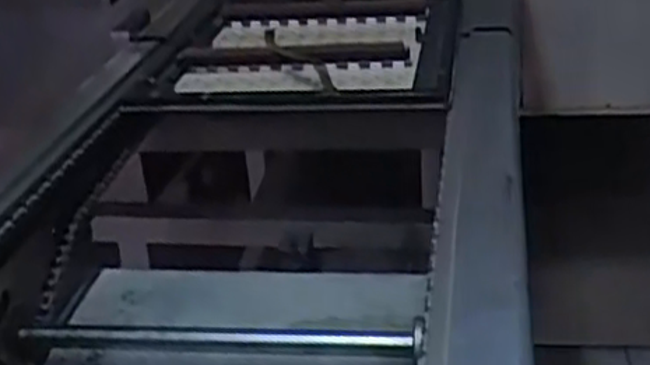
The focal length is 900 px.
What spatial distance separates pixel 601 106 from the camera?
1.707 m

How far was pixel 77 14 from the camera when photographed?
5.616 feet

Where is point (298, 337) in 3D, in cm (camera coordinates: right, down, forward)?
(-1.6, 9.6, 55.2)

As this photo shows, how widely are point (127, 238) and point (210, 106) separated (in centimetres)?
46.1

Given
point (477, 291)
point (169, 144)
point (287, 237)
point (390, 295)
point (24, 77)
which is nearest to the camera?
point (477, 291)

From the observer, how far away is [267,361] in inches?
22.14

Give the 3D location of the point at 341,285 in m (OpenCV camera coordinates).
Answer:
(0.012, 0.075, 0.652)

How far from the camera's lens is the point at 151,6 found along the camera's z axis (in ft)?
3.570

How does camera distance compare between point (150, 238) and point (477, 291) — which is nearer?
point (477, 291)

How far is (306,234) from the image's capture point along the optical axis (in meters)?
1.060

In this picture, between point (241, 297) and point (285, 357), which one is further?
point (241, 297)

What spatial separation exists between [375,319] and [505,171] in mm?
150

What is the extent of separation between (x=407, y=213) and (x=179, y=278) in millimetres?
415

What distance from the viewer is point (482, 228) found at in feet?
1.537

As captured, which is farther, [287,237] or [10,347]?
[287,237]

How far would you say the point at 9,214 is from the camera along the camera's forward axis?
0.572 metres

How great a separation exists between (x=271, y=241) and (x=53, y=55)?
93.9 cm

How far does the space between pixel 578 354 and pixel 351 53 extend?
95.7cm

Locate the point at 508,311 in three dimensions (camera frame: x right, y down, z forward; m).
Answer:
(0.089, 0.062, 0.433)

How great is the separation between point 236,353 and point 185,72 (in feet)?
0.957

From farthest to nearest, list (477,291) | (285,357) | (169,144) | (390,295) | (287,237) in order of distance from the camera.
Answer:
(287,237) > (169,144) > (390,295) > (285,357) > (477,291)

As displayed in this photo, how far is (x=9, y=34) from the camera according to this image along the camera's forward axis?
1.792m

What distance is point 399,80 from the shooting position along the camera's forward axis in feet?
2.340
